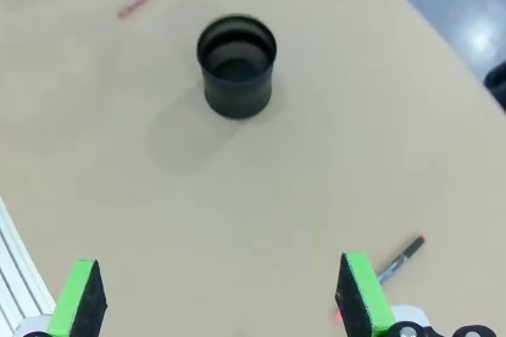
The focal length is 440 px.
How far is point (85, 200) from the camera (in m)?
0.51
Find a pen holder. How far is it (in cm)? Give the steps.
Location: (235, 45)
Endpoints: (228, 116), (240, 16)
Span in the image = sqrt((240 - 228)^2 + (116 - 16)^2) = 101 px
Actual span: about 11.7 cm
Depth = focal length * actual span / span in the image = 440 * 11.7 / 101 = 51.0 cm
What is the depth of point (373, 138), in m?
0.51
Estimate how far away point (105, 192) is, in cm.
51.2
